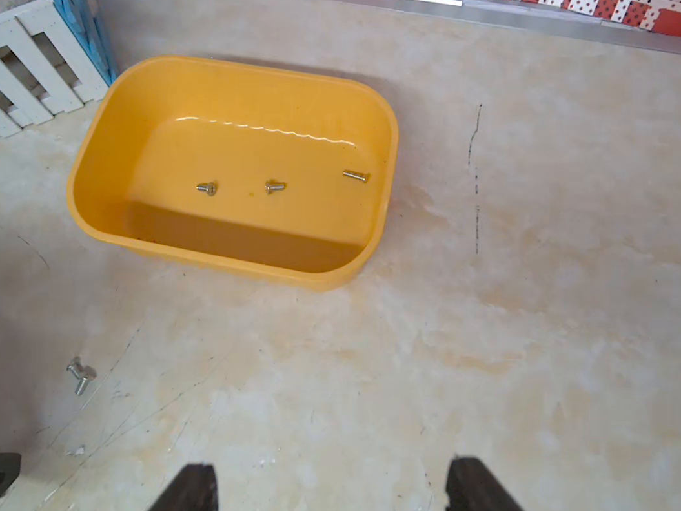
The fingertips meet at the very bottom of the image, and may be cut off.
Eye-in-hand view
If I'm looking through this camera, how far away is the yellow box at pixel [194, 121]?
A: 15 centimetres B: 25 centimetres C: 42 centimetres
C: 42 centimetres
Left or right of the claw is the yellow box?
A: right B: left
B: left
